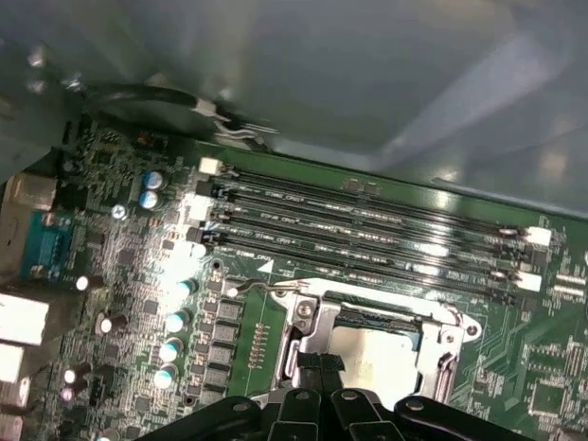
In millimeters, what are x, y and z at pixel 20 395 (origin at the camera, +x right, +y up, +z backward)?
(-120, -77, -163)

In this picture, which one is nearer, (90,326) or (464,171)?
(464,171)

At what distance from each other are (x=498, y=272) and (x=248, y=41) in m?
0.154

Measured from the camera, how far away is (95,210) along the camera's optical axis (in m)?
0.180

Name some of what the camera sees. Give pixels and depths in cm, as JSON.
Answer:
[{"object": "cpu", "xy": [372, 346], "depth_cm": 17.3}]

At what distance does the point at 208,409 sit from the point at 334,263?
0.310ft

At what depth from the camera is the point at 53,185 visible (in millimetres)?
154

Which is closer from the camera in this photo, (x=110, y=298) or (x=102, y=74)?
(x=102, y=74)

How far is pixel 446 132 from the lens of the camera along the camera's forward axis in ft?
0.358

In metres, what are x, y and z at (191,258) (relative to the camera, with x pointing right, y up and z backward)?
(-0.049, -0.018, -0.180)

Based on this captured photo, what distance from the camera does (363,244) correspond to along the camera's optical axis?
18.0 cm

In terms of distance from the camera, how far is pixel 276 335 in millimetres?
180

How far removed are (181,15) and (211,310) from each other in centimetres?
13.1

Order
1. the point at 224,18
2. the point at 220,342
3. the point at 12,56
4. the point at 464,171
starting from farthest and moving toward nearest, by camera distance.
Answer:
1. the point at 220,342
2. the point at 464,171
3. the point at 12,56
4. the point at 224,18

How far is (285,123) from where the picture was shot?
0.477ft

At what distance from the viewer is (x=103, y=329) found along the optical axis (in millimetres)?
167

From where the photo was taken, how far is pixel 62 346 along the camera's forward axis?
17.8 centimetres

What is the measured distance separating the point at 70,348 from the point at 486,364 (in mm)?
203
